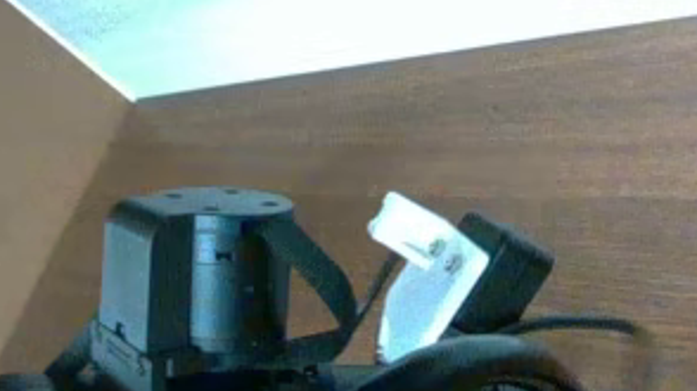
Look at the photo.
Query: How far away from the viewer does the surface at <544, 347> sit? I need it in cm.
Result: 49.4 centimeters.
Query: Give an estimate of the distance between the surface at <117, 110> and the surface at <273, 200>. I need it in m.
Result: 0.758 meters.
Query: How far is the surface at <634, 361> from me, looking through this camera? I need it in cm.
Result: 45.6 centimeters.
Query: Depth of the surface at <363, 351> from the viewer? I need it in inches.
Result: 22.2 inches.
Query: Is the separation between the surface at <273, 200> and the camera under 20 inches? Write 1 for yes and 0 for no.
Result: 1
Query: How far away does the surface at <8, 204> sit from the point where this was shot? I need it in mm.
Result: 886 millimeters.
